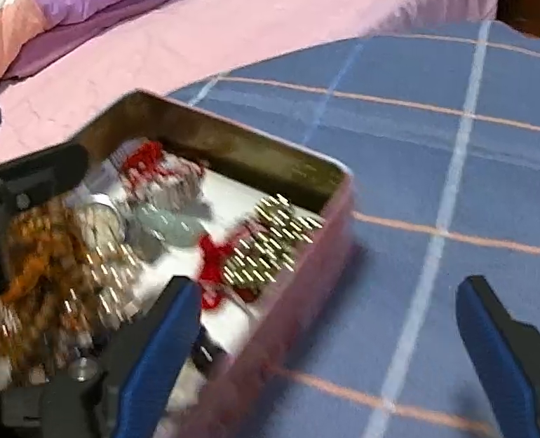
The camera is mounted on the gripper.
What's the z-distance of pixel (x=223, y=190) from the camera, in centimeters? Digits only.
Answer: 23.2
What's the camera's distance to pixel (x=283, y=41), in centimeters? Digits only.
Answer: 65.9
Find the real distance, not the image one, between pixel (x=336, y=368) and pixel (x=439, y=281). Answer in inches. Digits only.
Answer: 2.4
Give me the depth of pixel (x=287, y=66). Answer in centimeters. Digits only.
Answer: 30.9
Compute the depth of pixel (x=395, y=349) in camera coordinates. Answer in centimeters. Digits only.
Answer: 16.9
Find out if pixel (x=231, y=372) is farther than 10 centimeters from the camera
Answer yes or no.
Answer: Yes.
